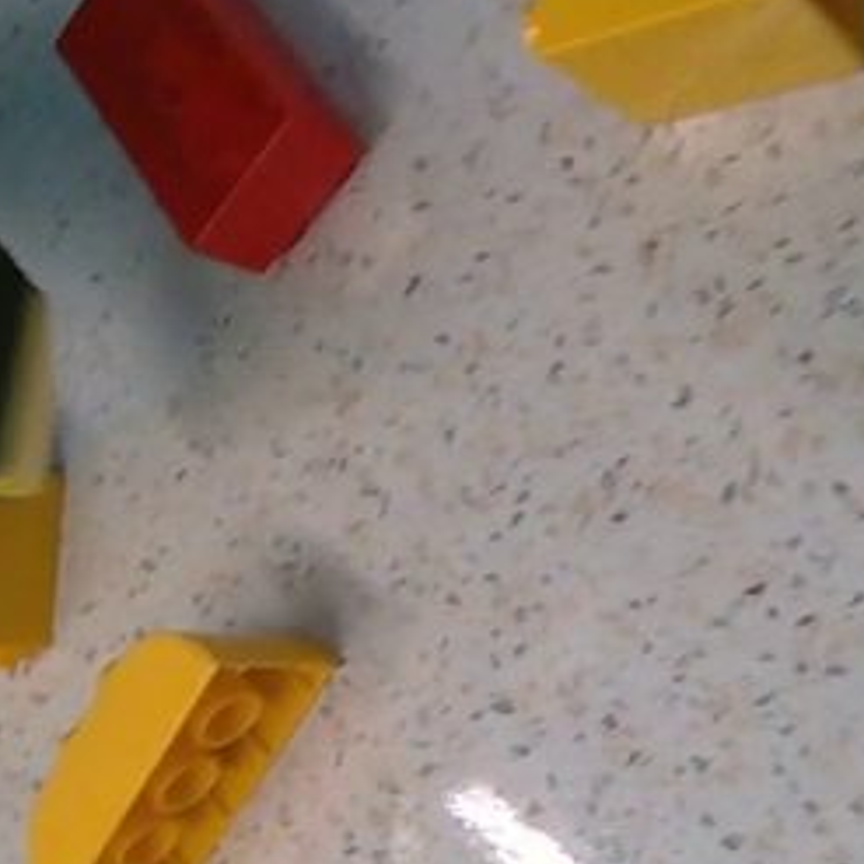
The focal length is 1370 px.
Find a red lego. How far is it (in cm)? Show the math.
Position in the image: (225, 124)
Edge pixels: (125, 149), (277, 37)
Span in pixels = sqrt((277 - 125)^2 + (149 - 37)^2) = 189 px
True span: about 3.5 cm
Depth = focal length * true span / span in pixels = 1370 * 3.5 / 189 = 25.4 cm
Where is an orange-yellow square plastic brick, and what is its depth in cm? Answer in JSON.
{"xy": [194, 718], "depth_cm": 23.5}
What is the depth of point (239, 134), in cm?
24.0
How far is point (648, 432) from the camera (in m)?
0.217
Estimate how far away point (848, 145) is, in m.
0.201
